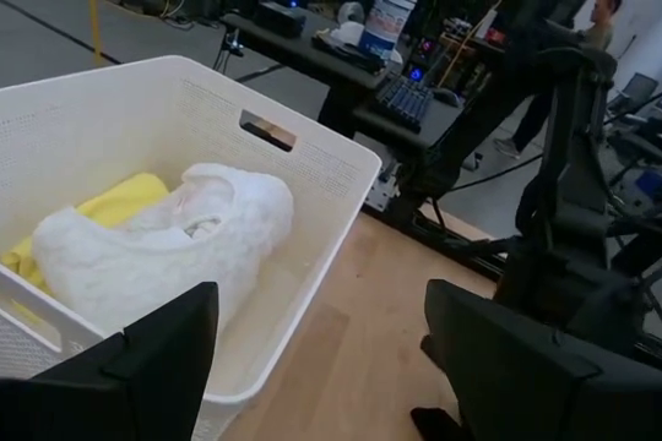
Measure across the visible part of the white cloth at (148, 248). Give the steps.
Real size ~ 23.7 cm
Opposite edges: (33, 252), (278, 244)
Size in the image = sqrt((278 - 33)**2 + (252 - 244)**2) = 245 px
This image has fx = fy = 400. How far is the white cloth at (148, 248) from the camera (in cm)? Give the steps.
Depth = focal length * real size / size in the image = 400 * 23.7 / 245 = 38.7 cm
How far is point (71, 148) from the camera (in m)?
0.410
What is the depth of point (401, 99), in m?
1.127
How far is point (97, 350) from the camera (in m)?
0.067
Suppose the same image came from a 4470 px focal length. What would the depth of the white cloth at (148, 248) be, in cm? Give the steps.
Depth = focal length * real size / size in the image = 4470 * 23.7 / 245 = 432.4 cm
